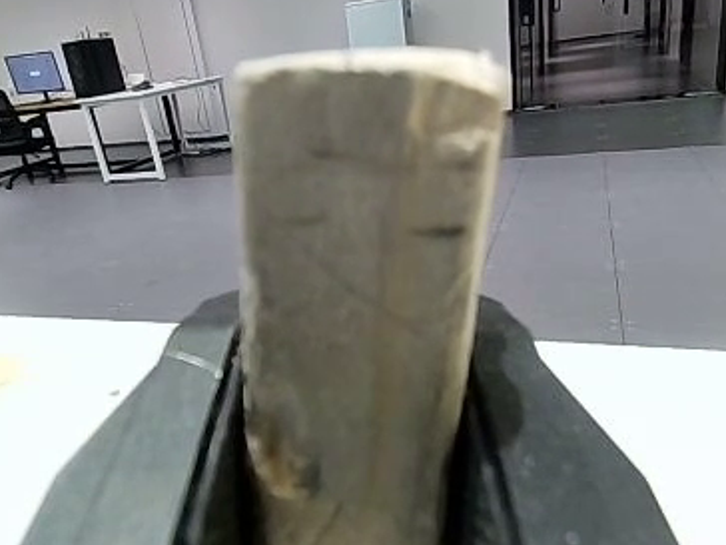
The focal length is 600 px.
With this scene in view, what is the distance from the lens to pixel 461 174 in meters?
0.059

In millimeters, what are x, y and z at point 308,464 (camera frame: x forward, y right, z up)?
(65, -6, -20)

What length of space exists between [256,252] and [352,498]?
2.9 cm

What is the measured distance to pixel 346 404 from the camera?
0.208 ft

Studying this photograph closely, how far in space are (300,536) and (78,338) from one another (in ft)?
1.603

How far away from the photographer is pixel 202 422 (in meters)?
0.061

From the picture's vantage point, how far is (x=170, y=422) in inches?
2.41

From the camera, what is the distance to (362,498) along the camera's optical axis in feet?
0.218

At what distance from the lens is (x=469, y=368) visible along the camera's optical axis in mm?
71

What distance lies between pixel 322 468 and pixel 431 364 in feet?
0.053

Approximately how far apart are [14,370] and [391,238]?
0.497 meters

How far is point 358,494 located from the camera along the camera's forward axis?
66mm

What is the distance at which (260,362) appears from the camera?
2.49 inches

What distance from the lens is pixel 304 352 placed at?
2.47 inches

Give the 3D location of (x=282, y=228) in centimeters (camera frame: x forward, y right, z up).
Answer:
(6.0, -0.8, 0.4)

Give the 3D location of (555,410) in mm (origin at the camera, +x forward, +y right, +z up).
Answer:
(65, 20, -15)

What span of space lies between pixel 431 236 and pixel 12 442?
0.413 m

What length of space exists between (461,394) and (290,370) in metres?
0.019
